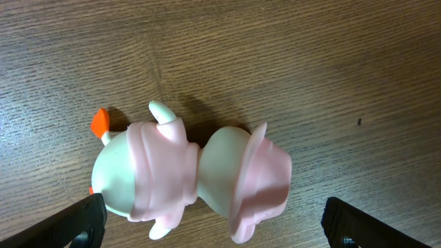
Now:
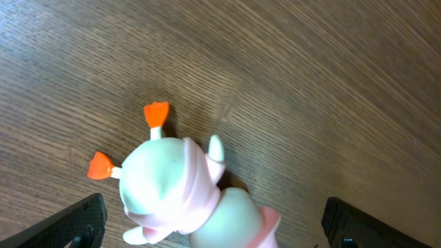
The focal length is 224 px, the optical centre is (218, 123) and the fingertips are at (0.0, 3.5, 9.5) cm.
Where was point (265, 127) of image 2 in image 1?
[207, 55]
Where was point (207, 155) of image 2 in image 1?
[158, 123]
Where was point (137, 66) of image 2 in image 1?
[57, 100]
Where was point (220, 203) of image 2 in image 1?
[202, 155]
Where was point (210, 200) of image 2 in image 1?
[187, 160]
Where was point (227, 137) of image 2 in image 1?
[179, 93]
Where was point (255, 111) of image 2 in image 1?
[184, 50]
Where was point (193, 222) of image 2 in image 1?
[185, 188]
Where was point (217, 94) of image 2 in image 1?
[138, 65]
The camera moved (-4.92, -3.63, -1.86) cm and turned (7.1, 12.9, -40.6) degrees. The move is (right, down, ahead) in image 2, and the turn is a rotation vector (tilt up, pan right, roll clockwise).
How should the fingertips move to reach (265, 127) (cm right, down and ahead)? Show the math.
In image 1: (207, 55)
Lens distortion: small
Corrected for the turn = (207, 55) rotated by (-7.1, -12.9, 40.6) degrees = (198, 74)
Parallax in x = 198 - 265 = -67 px
Pixels from centre = 198 - 218 = -20 px
Depth = (focal length × move right - pixels from centre × move ahead) / parallax = (224 × (-4.92) - (-20) × (-1.86)) / (-67) = (-1102.08 - 37.2) / (-67) = -1139.28 / (-67) = 17.0 cm
Right of the camera = (x - centre x) × depth / focal length = (265 - 218) × 17.0 / 224 = 3.6 cm
Down from the camera = (y - centre y) × depth / focal length = (127 - 123) × 17.0 / 224 = 0.3 cm
Offset = (right, down, depth) - fingertips = (3.6, 0.3, 17.0) - (0.0, 3.5, 9.5) = (3.6, -3.2, 7.5) cm
Is that point where the fingertips would close? no
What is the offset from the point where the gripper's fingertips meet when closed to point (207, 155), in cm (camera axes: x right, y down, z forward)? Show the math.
In image 1: (158, 123)
Lens distortion: small
Corrected for the turn = (158, 123) rotated by (-7.1, -12.9, 40.6) degrees = (111, 89)
Parallax in x = 111 - 207 = -96 px
Pixels from centre = 111 - 218 = -107 px
Depth = (focal length × move right - pixels from centre × move ahead) / parallax = (224 × (-4.92) - (-107) × (-1.86)) / (-96) = (-1102.08 - 199.02) / (-96) = -1301.1 / (-96) = 13.6 cm
Right of the camera = (x - centre x) × depth / focal length = (207 - 218) × 13.6 / 224 = -0.7 cm
Down from the camera = (y - centre y) × depth / focal length = (155 - 123) × 13.6 / 224 = 1.9 cm
Offset = (right, down, depth) - fingertips = (-0.7, 1.9, 13.6) - (0.0, 3.5, 9.5) = (-0.7, -1.6, 4.1) cm
Is that point where the fingertips would close? no
